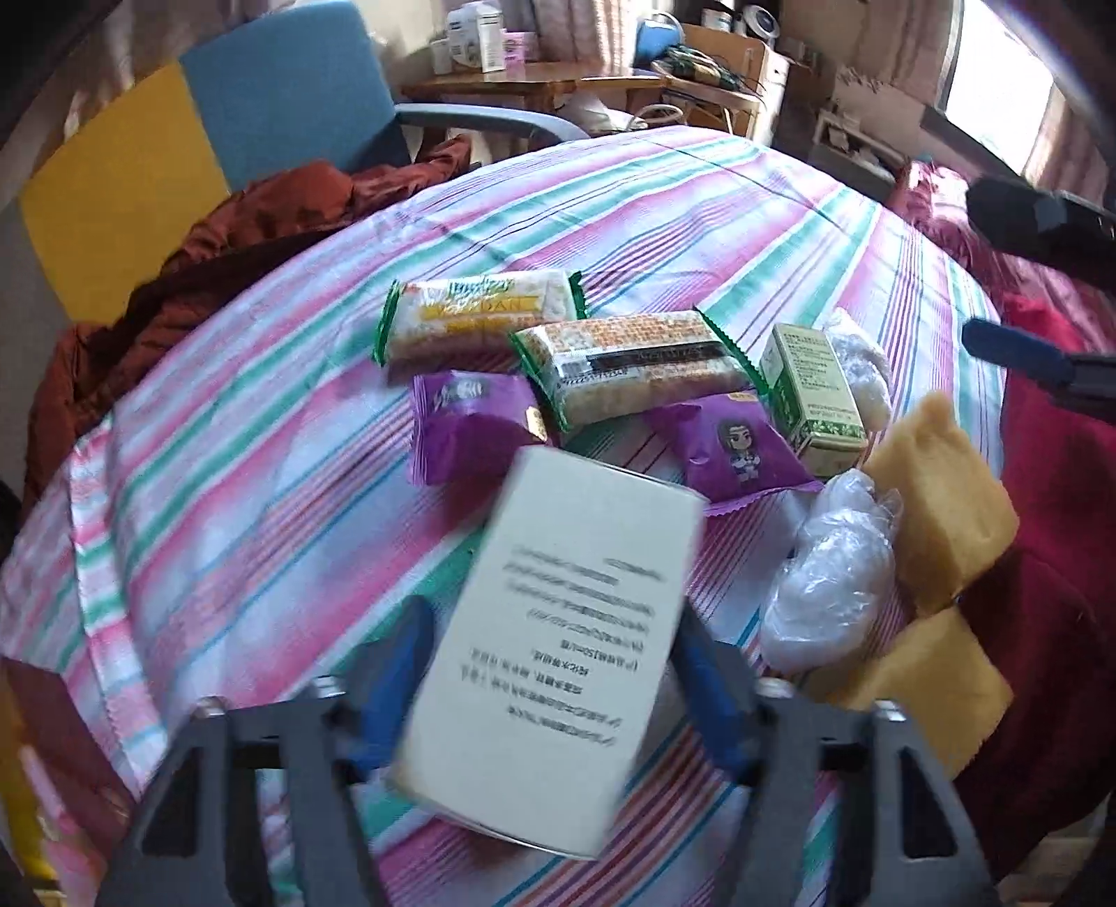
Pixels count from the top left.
**Question:** Toward which side of the frame must the rust-red cloth at pixel (292, 209) be moved to get to the purple foil snack packet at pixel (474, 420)? Say left or right.
Options: left | right
**Answer:** right

**Question:** To get the purple foil snack packet over to the rust-red cloth at pixel (292, 209), would it have to move closer to the camera or farther from the camera?
Options: farther | closer
**Answer:** farther

**Question:** Someone wants to drag the white box at pixel (536, 694) to the striped cloth at pixel (238, 527). Do they drag it right or left in the picture?
Options: left | right
**Answer:** left

**Question:** Within the camera frame, is the rust-red cloth at pixel (292, 209) situated up or down from the purple foil snack packet?
Options: down | up
**Answer:** up

**Question:** Direction in the image for moving the white box at pixel (536, 694) to the purple foil snack packet? Answer up or down.
Options: down | up
**Answer:** up

**Question:** Seen from the camera, does the white box at pixel (536, 694) have to move closer or farther to get over to the rust-red cloth at pixel (292, 209)?
Options: closer | farther
**Answer:** farther

